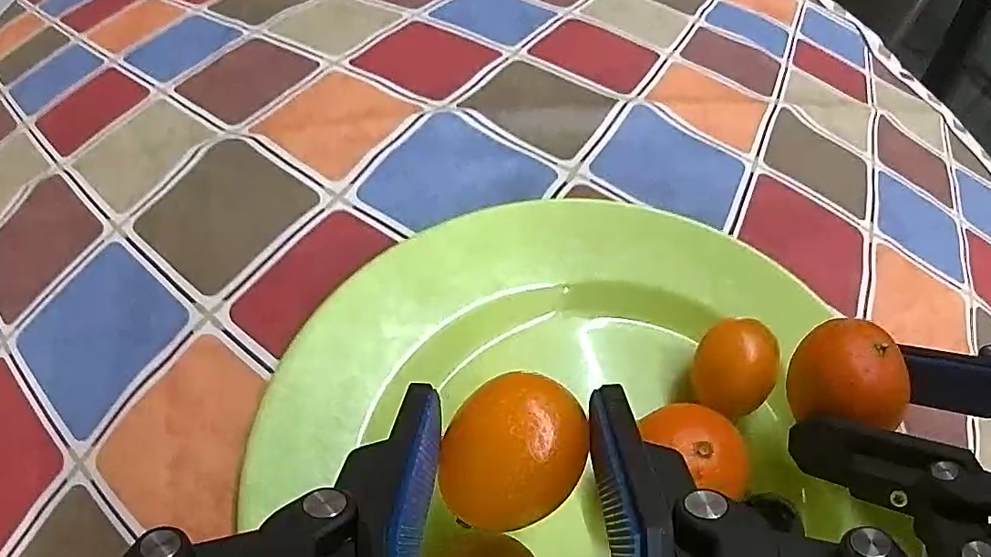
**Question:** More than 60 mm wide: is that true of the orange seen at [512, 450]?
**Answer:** No

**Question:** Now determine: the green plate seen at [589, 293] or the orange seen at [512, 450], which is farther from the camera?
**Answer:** The green plate

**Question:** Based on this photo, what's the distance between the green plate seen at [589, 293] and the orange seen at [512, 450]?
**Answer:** 96 mm

